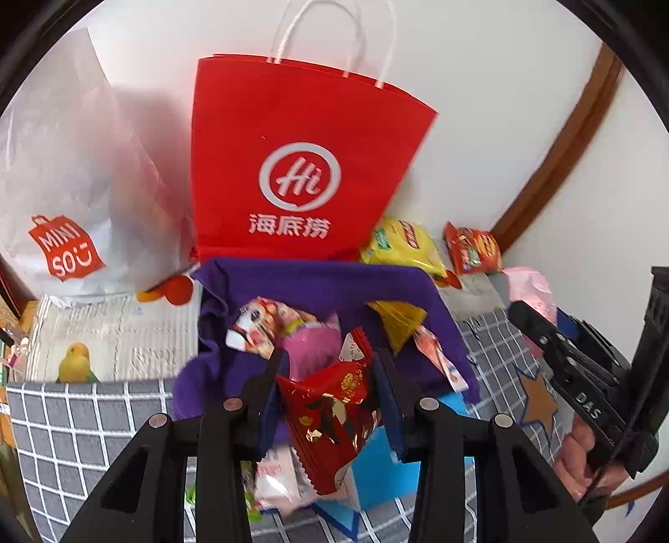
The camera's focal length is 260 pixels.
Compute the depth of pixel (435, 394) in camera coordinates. Approximately 265 mm
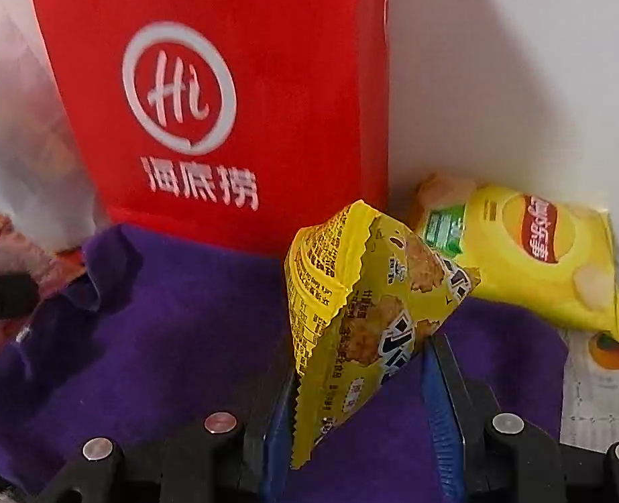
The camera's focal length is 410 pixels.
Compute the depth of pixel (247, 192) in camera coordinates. Approximately 253 mm
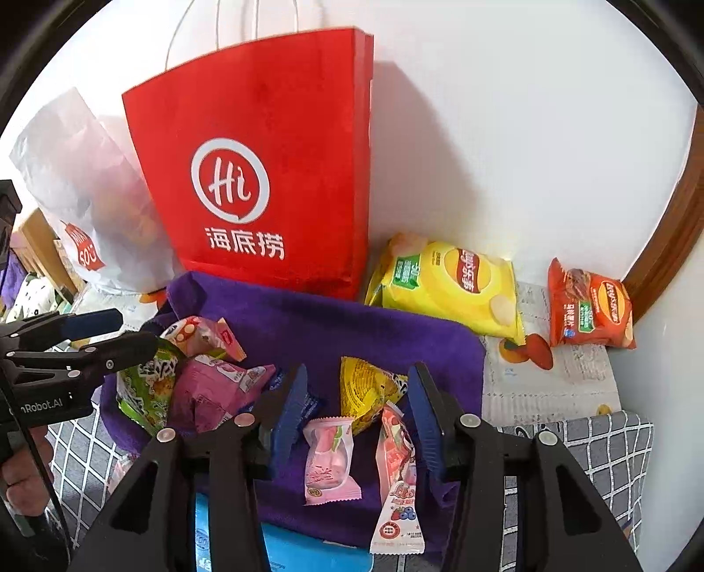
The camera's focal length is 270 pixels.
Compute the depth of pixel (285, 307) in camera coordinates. Approximately 280 mm
